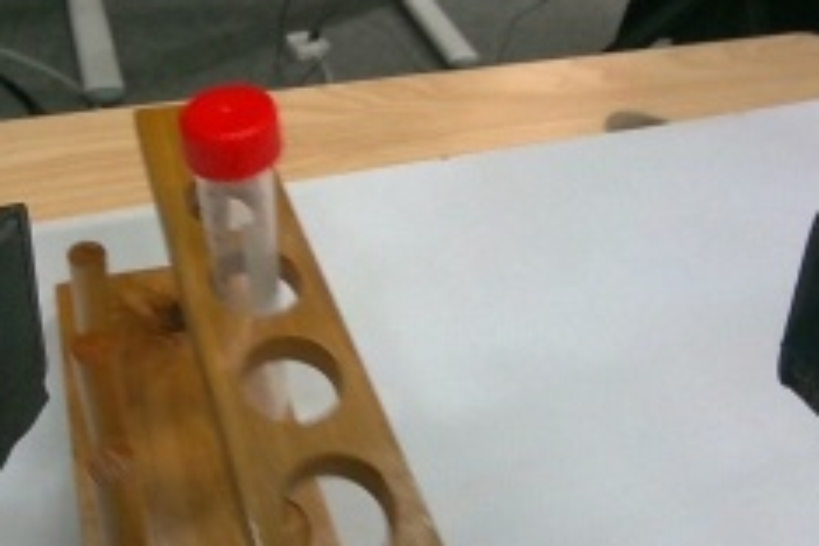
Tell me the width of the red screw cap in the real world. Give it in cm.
About 2.0 cm.
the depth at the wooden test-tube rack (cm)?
About 22.4 cm.
